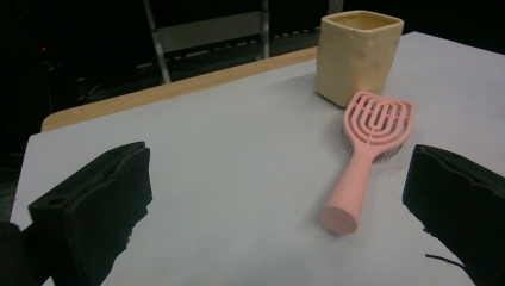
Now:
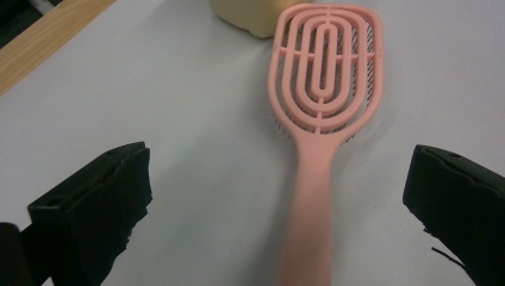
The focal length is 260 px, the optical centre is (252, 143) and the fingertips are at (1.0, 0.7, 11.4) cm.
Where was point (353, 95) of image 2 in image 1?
[392, 131]
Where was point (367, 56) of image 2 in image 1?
[404, 117]
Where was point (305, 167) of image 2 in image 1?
[357, 155]
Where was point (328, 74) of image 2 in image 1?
[379, 120]
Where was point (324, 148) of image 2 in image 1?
[370, 151]
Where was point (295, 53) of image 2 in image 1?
[362, 108]
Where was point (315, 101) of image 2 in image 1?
[369, 129]
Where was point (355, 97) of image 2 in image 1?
[393, 132]
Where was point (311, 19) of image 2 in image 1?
[374, 99]
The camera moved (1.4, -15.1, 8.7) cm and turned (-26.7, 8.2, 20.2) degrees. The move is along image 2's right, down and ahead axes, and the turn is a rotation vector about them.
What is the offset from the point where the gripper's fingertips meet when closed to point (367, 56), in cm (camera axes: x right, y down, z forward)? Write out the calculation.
Same point in image 1: (404, 117)
Lens distortion: small
With the camera's turn undone = (404, 117) rotated by (26.7, -8.2, -20.2) degrees = (341, -69)
Parallax in y = -69 − 56 = -125 px
Pixels from centre = -69 − 143 = -212 px
Depth = (focal length × move down − pixels from centre × move ahead) ÷ parallax = (260 × (-15.1) − (-212) × 8.7) ÷ (-125) = (-3926 − (-1844.4)) ÷ (-125) = -2081.6 ÷ (-125) = 16.7 cm
Right of the camera = (x − centre x) × depth ÷ focal length = (367 − 252) × 16.7 ÷ 260 = 7.4 cm
Down from the camera = (y − centre y) × depth ÷ focal length = (56 − 143) × 16.7 ÷ 260 = -5.6 cm
From the fingertips = (right, down, depth) − fingertips = (7.4, -5.6, 16.7) − (1.0, 0.7, 11.4) = (6.4, -6.3, 5.3) cm
Between the fingers? no
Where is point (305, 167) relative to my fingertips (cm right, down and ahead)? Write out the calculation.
Same point in image 1: (357, 155)
Lens distortion: small
With the camera's turn undone = (357, 155) rotated by (26.7, -8.2, -20.2) degrees = (301, -3)
Parallax in y = -3 − 167 = -170 px
Pixels from centre = -3 − 143 = -146 px
Depth = (focal length × move down − pixels from centre × move ahead) ÷ parallax = (260 × (-15.1) − (-146) × 8.7) ÷ (-170) = (-3926 − (-1270.2)) ÷ (-170) = -2655.8 ÷ (-170) = 15.6 cm
Right of the camera = (x − centre x) × depth ÷ focal length = (305 − 252) × 15.6 ÷ 260 = 3.2 cm
Down from the camera = (y − centre y) × depth ÷ focal length = (167 − 143) × 15.6 ÷ 260 = 1.4 cm
From the fingertips = (right, down, depth) − fingertips = (3.2, 1.4, 15.6) − (1.0, 0.7, 11.4) = (2.2, 0.7, 4.2) cm
Between the fingers? no
